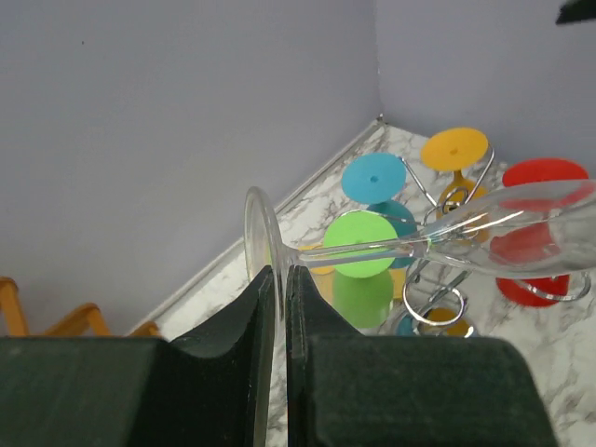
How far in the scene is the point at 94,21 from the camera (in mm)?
494

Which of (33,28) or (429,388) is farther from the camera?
(33,28)

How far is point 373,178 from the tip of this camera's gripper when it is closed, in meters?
0.303

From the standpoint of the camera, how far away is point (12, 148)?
1.608ft

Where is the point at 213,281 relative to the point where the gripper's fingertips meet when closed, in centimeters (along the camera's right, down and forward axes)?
(-18.8, 10.0, 66.2)

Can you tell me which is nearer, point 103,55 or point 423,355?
point 423,355

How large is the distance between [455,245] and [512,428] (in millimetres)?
159

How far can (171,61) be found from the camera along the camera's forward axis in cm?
58.9

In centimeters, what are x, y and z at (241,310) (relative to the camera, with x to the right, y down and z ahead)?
(-1.6, 2.1, 9.5)

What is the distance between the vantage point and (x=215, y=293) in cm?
78.7

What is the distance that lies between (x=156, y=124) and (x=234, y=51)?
0.194 m

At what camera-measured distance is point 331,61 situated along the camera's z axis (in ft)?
2.783

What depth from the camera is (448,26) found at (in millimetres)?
778

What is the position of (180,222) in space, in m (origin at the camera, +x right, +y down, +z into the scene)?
(-0.246, -0.013, 0.741)

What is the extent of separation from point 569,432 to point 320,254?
22.45 inches

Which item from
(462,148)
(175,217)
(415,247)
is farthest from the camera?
(175,217)

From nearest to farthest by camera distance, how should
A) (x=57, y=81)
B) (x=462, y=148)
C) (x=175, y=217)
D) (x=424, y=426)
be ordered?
(x=424, y=426) < (x=462, y=148) < (x=57, y=81) < (x=175, y=217)

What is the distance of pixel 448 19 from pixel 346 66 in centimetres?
24.0

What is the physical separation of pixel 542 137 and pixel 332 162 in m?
0.485

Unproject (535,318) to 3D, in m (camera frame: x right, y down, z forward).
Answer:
(0.396, 0.151, 0.611)

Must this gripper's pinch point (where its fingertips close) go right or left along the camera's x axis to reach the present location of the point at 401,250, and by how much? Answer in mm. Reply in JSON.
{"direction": "right", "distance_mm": 56}

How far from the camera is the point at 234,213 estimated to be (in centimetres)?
83.8

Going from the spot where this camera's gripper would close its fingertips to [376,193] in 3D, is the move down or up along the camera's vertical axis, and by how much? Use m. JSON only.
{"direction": "up", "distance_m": 0.058}

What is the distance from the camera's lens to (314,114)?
0.880 metres

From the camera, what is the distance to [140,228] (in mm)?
683

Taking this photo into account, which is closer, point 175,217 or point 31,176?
point 31,176

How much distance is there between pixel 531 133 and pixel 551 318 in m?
0.425
